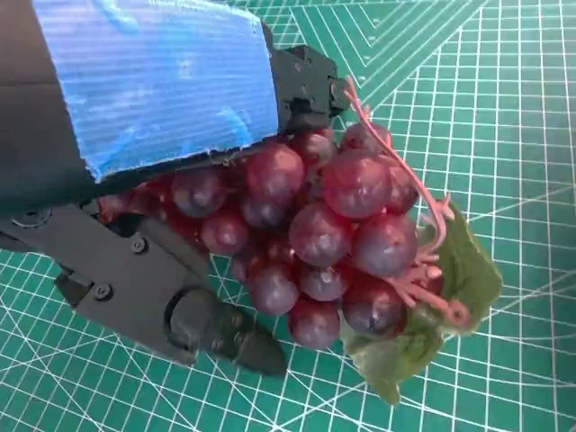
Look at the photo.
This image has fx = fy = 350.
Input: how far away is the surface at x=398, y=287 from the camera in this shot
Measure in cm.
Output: 9.9 cm
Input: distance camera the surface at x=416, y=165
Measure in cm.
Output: 15.5 cm
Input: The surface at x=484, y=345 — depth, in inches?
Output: 4.6 in
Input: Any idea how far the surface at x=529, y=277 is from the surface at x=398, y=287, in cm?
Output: 6.0 cm
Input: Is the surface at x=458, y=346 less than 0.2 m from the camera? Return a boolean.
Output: true
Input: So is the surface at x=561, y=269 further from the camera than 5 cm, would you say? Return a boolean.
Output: true
